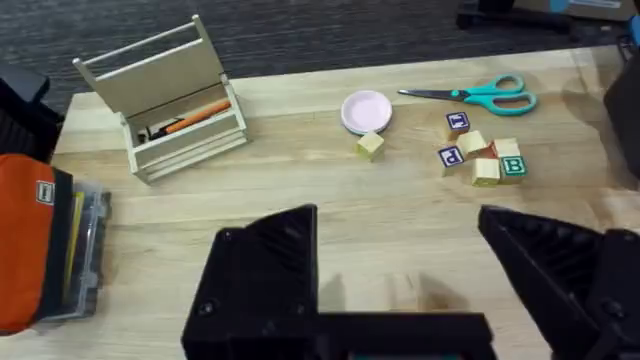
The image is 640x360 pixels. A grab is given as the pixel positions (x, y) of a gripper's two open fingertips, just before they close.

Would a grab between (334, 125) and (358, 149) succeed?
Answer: No

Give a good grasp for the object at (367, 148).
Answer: [[354, 144], [386, 156]]

